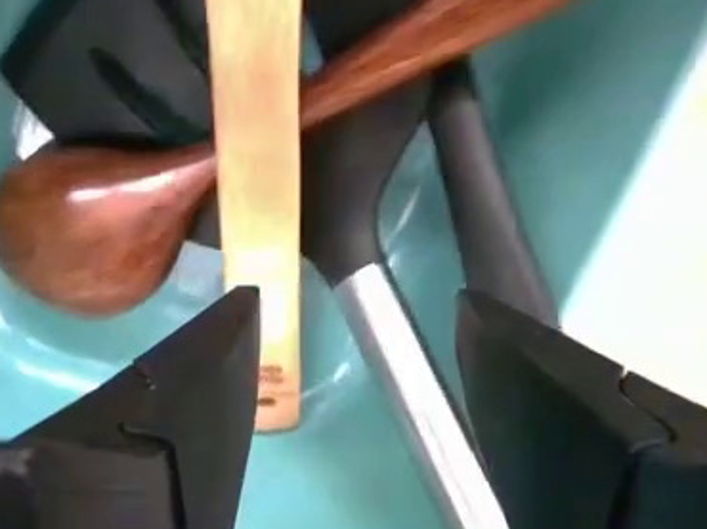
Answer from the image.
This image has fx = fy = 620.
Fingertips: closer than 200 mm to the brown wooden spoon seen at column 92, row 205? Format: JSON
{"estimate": true}

